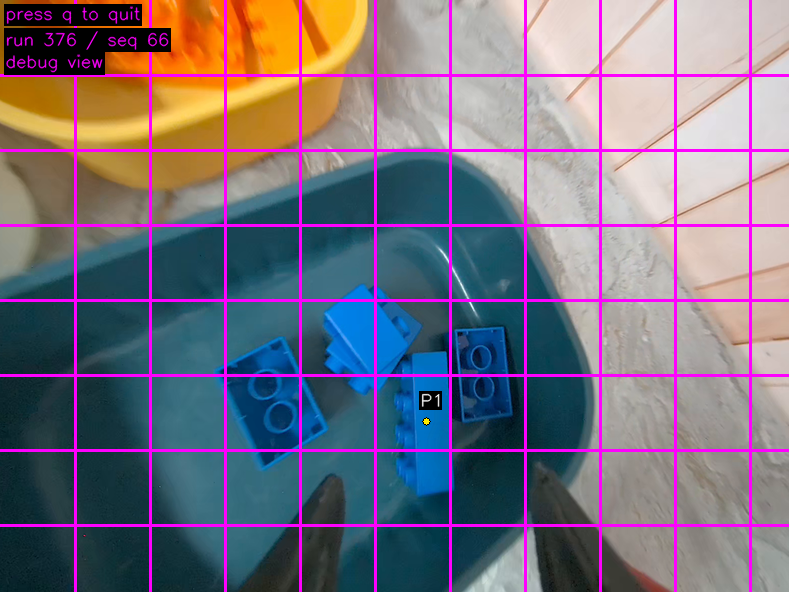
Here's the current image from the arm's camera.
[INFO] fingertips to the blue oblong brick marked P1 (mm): 76
